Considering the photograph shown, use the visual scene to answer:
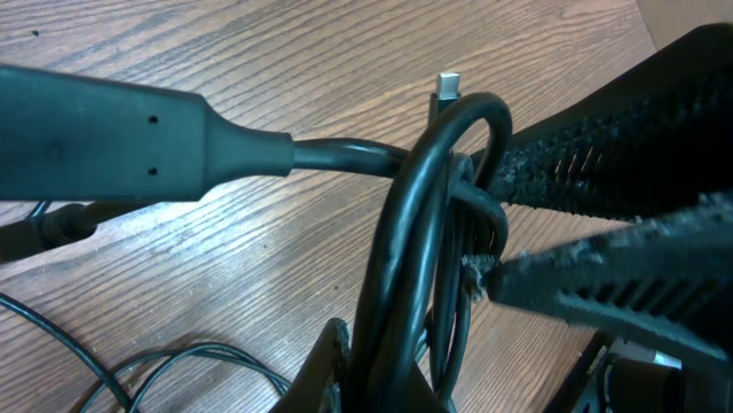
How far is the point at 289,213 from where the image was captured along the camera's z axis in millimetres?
290

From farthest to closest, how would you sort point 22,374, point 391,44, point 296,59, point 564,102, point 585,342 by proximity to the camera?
point 564,102 → point 585,342 → point 391,44 → point 296,59 → point 22,374

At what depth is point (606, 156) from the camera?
11.4 cm

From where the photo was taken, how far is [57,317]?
212 mm

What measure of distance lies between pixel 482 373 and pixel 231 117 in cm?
32.3

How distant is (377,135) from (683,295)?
0.906 feet

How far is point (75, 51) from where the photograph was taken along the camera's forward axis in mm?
237

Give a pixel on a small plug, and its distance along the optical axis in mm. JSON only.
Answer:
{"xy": [446, 84], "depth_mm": 125}

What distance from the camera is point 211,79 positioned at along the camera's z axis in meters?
0.276

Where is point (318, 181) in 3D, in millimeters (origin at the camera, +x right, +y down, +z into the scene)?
(-40, -21, 306)

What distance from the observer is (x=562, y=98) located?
1.643 ft

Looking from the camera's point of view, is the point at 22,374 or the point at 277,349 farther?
the point at 277,349

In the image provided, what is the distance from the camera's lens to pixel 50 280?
8.40 inches

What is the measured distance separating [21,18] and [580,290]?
0.326 m

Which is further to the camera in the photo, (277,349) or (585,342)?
(585,342)

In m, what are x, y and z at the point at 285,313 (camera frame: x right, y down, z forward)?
(-0.061, 0.079, 0.276)

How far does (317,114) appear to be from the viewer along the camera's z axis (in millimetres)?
316

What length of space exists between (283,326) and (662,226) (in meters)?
0.247
